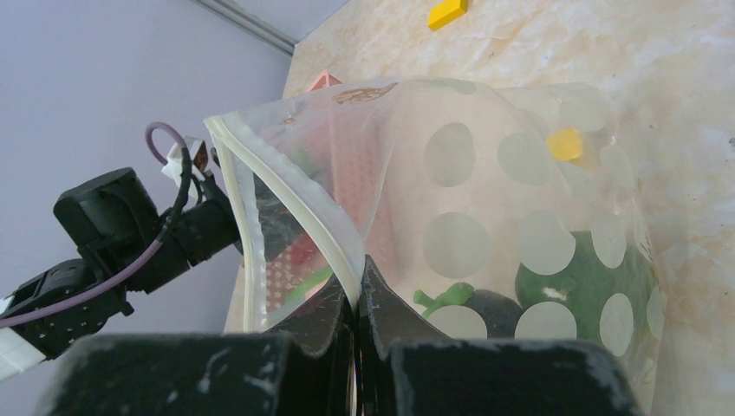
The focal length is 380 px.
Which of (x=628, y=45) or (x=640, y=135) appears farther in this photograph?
(x=628, y=45)

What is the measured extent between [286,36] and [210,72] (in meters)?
0.20

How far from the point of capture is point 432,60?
456 millimetres

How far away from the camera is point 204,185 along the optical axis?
15.48 inches

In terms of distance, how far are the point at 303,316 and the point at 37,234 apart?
0.74 m

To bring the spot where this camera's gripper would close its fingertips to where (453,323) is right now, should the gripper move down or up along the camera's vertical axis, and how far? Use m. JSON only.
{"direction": "down", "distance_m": 0.025}

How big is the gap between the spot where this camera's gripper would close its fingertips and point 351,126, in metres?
0.07

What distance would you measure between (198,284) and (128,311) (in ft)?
1.44

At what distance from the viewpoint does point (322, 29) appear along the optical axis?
0.77m

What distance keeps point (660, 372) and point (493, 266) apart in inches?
5.44

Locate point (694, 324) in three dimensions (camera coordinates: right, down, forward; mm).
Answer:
(182, 64, 207)

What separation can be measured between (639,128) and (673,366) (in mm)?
153

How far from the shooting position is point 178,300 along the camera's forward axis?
73.5cm

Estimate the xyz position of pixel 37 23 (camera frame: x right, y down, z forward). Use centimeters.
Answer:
(-55.4, -31.3, 62.2)

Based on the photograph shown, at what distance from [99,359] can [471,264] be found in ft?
0.49

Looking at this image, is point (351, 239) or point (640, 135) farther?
point (640, 135)

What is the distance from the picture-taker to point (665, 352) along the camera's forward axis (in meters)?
0.21

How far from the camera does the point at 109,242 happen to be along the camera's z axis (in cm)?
32.9

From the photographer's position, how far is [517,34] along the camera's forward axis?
0.36 m

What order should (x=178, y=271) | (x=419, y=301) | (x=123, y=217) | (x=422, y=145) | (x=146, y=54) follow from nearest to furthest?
(x=419, y=301) < (x=422, y=145) < (x=123, y=217) < (x=178, y=271) < (x=146, y=54)

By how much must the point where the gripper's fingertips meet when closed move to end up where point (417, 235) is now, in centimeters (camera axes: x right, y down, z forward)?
(2.6, -0.9, 1.7)

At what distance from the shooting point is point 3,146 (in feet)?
1.93

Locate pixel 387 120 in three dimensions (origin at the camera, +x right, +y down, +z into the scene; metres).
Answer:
(0.010, -0.045, 0.188)

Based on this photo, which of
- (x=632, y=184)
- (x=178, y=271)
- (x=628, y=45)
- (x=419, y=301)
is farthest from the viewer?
(x=178, y=271)

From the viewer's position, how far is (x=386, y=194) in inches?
6.84

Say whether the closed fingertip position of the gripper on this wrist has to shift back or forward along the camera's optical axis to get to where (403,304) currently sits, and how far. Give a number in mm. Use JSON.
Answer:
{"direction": "back", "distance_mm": 53}

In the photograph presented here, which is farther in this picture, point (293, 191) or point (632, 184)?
point (632, 184)
